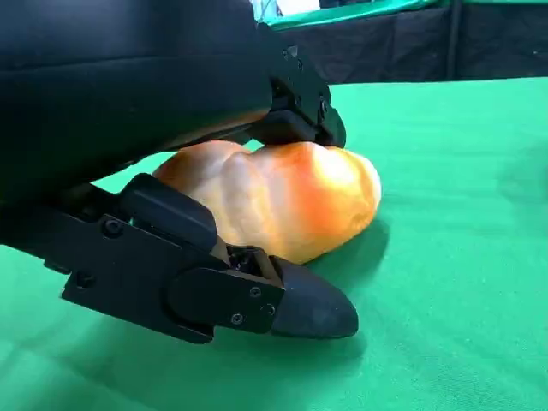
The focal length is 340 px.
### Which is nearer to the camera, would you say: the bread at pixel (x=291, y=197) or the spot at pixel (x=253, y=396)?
spot at pixel (x=253, y=396)

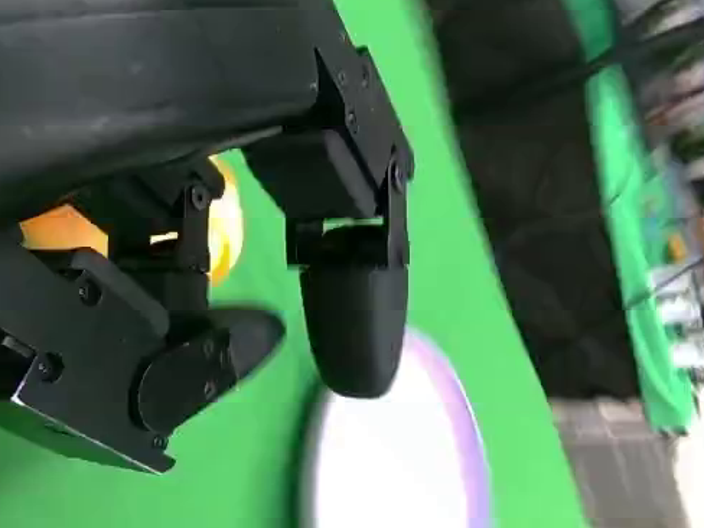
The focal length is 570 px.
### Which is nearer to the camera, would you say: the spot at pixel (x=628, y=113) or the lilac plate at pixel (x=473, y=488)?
lilac plate at pixel (x=473, y=488)

